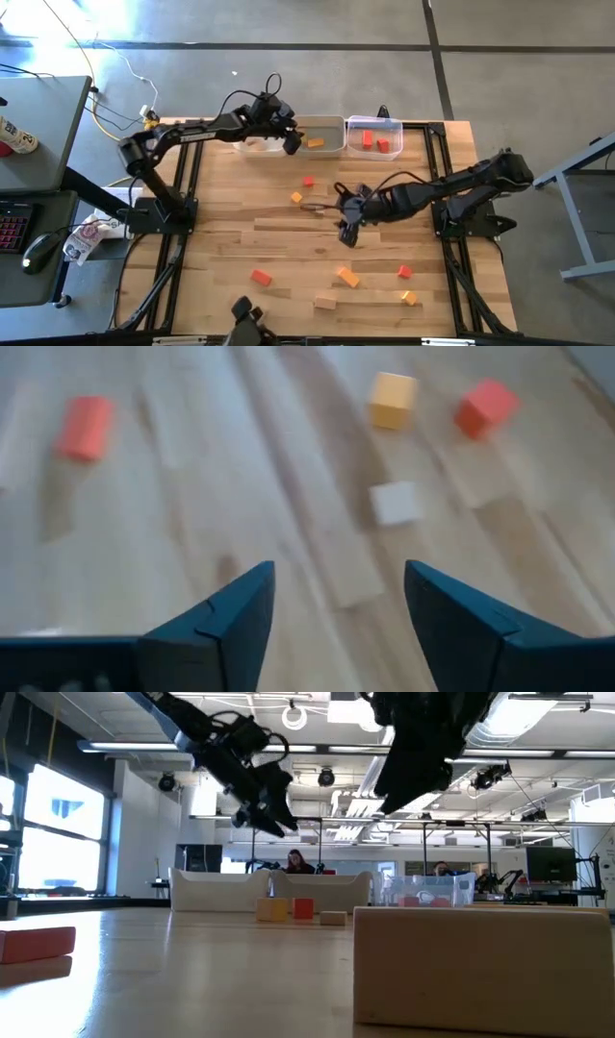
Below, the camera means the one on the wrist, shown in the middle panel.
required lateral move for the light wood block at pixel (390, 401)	right
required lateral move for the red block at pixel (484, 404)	right
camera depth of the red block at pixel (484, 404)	0.23 metres
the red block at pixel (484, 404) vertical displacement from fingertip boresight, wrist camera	0.05 metres up
